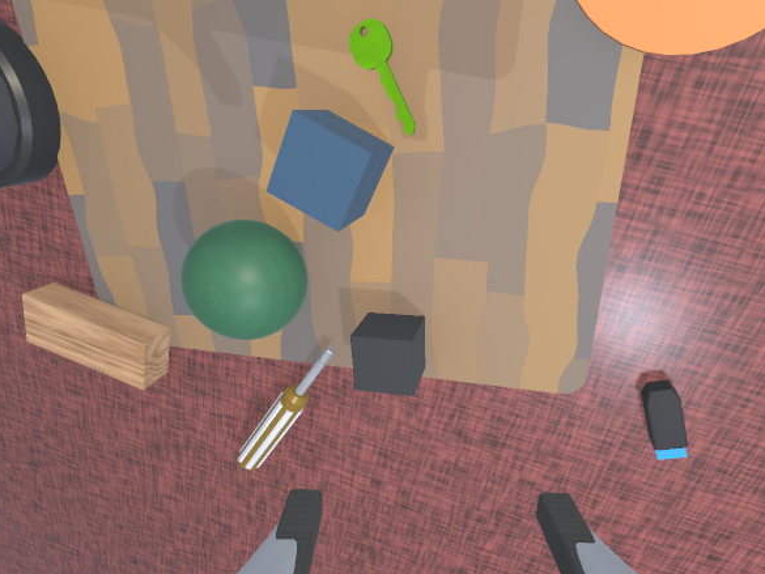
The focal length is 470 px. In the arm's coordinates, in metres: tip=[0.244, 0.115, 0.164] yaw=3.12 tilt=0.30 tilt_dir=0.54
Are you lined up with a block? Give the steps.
Block: pixel (389, 353)
Going straight down, the gripper lands at: (482, 293)
Error right in the image ~ -0.040 m
Error up in the image ~ -0.025 m
Image right, in the arm's axes = (cos(yaw), sin(yaw)) = (cos(3.12), sin(3.12)) = (-1.000, 0.022)
Image up, in the arm's axes = (-sin(yaw), cos(yaw)) = (-0.022, -1.000)
Move = error right * image right + error up * image up = -0.040 * (-1.000, 0.022) + (-0.025) * (-0.022, -1.000) = (0.041, 0.024) m
Goal = tip + move = (0.244, 0.115) + (0.041, 0.024) = (0.285, 0.139) m
Length of the move = sqrt(0.041**2 + 0.024**2) = 0.048 m
Lined up (within 0.02 m)? 0.048 >= 0.02, so no
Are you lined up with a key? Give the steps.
Key: pixel (377, 59)
Going straight down, the gripper lands at: (482, 293)
Error right in the image ~ -0.055 m
Error up in the image ~ 0.105 m
Image right, in the arm's axes = (cos(yaw), sin(yaw)) = (cos(3.12), sin(3.12)) = (-1.000, 0.022)
Image up, in the arm's axes = (-sin(yaw), cos(yaw)) = (-0.022, -1.000)
Move = error right * image right + error up * image up = -0.055 * (-1.000, 0.022) + 0.105 * (-0.022, -1.000) = (0.053, -0.106) m
Goal = tip + move = (0.244, 0.115) + (0.053, -0.106) = (0.297, 0.009) m
Length of the move = sqrt(0.053**2 + (-0.106)**2) = 0.119 m
Lined up (within 0.02 m)? 0.119 >= 0.02, so no
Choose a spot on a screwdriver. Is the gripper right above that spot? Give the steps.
Screwdriver: pixel (280, 417)
Going straight down, the gripper lands at: (482, 293)
Error right in the image ~ -0.112 m
Error up in the image ~ -0.089 m
Image right, in the arm's axes = (cos(yaw), sin(yaw)) = (cos(3.12), sin(3.12)) = (-1.000, 0.022)
Image up, in the arm's axes = (-sin(yaw), cos(yaw)) = (-0.022, -1.000)
Move = error right * image right + error up * image up = -0.112 * (-1.000, 0.022) + (-0.089) * (-0.022, -1.000) = (0.114, 0.087) m
Goal = tip + move = (0.244, 0.115) + (0.114, 0.087) = (0.358, 0.202) m
Length of the move = sqrt(0.114**2 + 0.087**2) = 0.143 m
Lined up (within 0.02 m)? 0.143 >= 0.02, so no
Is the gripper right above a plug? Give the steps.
Plug: pixel (664, 420)
Going straight down, the gripper lands at: (482, 293)
Error right in the image ~ 0.095 m
Error up in the image ~ -0.051 m
Image right, in the arm's axes = (cos(yaw), sin(yaw)) = (cos(3.12), sin(3.12)) = (-1.000, 0.022)
Image up, in the arm's axes = (-sin(yaw), cos(yaw)) = (-0.022, -1.000)
Move = error right * image right + error up * image up = 0.095 * (-1.000, 0.022) + (-0.051) * (-0.022, -1.000) = (-0.094, 0.053) m
Goal = tip + move = (0.244, 0.115) + (-0.094, 0.053) = (0.150, 0.168) m
Length of the move = sqrt((-0.094)**2 + 0.053**2) = 0.108 m
Lined up (within 0.02 m)? 0.108 >= 0.02, so no
